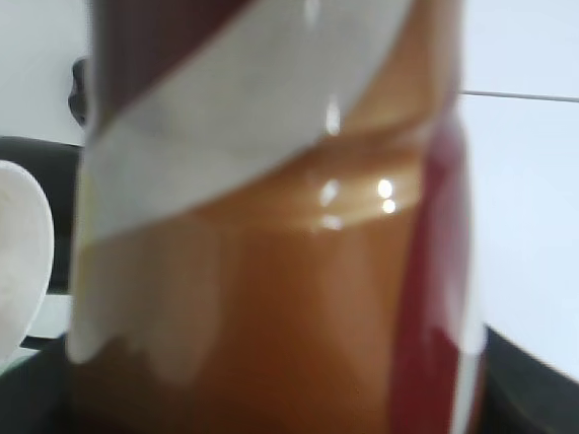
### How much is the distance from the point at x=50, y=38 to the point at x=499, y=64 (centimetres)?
The distance separating the point at x=50, y=38 and the point at x=499, y=64 is roughly 39.2 cm.

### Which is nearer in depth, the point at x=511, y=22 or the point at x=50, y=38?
Looking at the point at x=511, y=22 and the point at x=50, y=38, the camera sits closer to the point at x=50, y=38.

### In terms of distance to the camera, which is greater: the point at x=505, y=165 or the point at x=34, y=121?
When the point at x=505, y=165 and the point at x=34, y=121 are compared by camera distance, the farther is the point at x=505, y=165.

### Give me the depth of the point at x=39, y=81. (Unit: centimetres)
The image puts the point at x=39, y=81 at a depth of 28.8 cm.

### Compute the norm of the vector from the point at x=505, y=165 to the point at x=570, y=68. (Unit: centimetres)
Going straight from the point at x=505, y=165 to the point at x=570, y=68 covers 11.8 cm.

